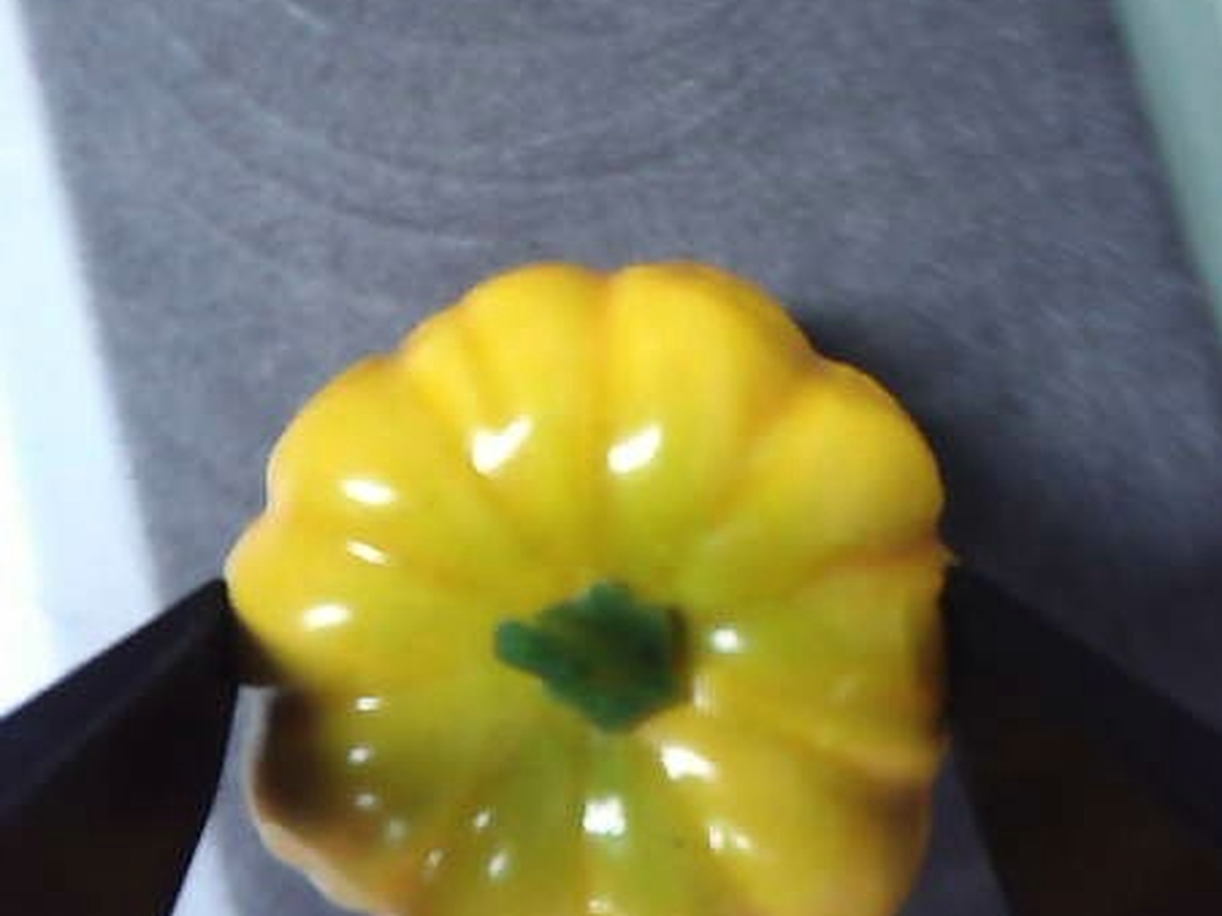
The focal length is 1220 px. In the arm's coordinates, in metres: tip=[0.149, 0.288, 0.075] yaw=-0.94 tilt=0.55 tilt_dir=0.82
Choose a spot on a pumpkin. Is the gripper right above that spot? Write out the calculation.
Pumpkin: pixel (594, 464)
Spot straight below the gripper: (595, 617)
Error right in the image ~ 0.001 m
Error up in the image ~ 0.014 m
Image right, in the arm's axes = (cos(yaw), sin(yaw)) = (cos(-0.94), sin(-0.94)) = (0.590, -0.808)
Image up, in the arm's axes = (-sin(yaw), cos(yaw)) = (0.808, 0.590)
Move = error right * image right + error up * image up = 0.001 * (0.590, -0.808) + 0.014 * (0.808, 0.590) = (0.012, 0.007) m
New position = tip + move = (0.149, 0.288) + (0.012, 0.007) = (0.161, 0.295) m
Distance to move = sqrt(0.012**2 + 0.007**2) = 0.014 m
Lined up (within 0.02 m)? 0.014 < 0.02, so yes
